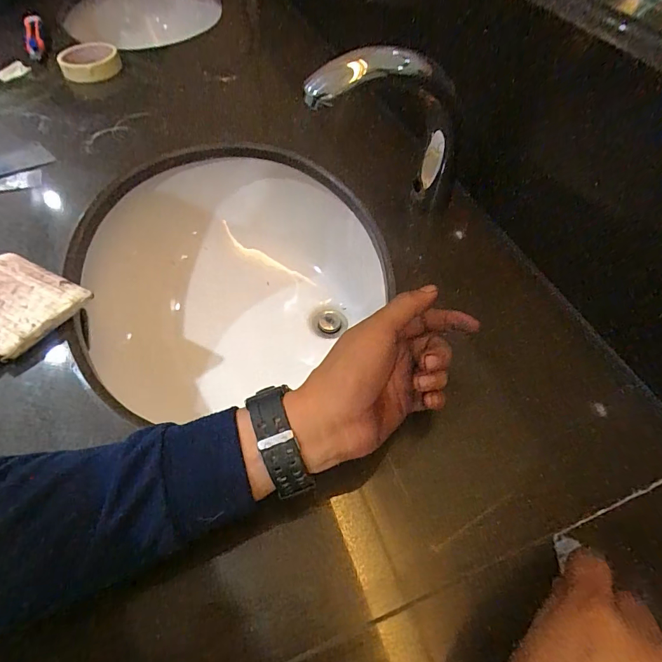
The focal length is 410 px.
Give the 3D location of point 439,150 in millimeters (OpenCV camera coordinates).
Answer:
(119, -198, 449)

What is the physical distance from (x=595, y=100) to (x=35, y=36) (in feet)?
3.030

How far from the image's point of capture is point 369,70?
35.2cm

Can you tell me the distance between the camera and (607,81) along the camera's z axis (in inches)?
16.89

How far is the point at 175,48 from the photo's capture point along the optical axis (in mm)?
833

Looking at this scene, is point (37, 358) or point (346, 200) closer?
point (37, 358)

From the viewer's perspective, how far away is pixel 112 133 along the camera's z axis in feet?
1.987

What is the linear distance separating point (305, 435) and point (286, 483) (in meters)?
0.033

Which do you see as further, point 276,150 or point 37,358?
point 276,150

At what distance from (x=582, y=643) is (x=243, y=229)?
25.03 inches

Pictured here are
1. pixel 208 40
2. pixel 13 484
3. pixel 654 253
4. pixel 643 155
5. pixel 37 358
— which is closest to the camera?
pixel 13 484

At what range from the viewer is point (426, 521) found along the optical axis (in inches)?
20.61

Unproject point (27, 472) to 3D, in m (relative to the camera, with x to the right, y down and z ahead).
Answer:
(-0.184, 0.086, 0.248)

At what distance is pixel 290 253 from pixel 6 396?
0.420 metres

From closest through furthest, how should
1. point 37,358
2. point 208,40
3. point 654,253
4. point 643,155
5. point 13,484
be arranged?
point 13,484 → point 37,358 → point 643,155 → point 654,253 → point 208,40

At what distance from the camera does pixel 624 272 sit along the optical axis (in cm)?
59.8

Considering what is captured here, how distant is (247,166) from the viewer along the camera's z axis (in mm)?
625

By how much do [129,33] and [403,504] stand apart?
4.379ft

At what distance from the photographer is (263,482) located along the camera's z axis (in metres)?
0.262

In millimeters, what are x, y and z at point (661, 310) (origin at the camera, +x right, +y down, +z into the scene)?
(483, -29, 600)

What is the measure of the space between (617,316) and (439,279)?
28.1cm

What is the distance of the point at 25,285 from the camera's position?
41.2cm

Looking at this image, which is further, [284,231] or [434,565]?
[284,231]
